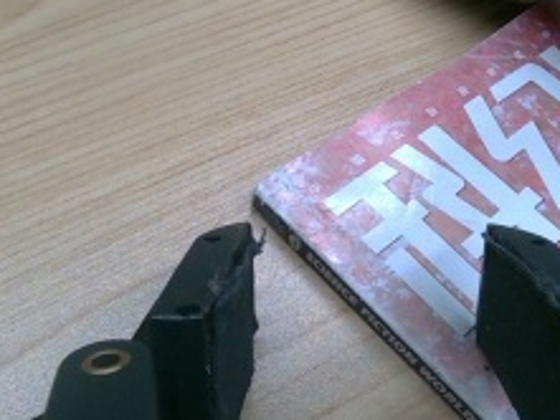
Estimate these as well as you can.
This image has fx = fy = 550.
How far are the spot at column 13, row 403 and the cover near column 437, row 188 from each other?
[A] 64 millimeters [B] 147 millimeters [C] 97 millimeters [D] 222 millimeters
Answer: C
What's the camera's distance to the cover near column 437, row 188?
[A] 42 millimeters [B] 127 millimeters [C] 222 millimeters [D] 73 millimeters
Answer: B
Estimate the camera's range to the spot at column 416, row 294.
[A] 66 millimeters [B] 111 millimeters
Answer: B
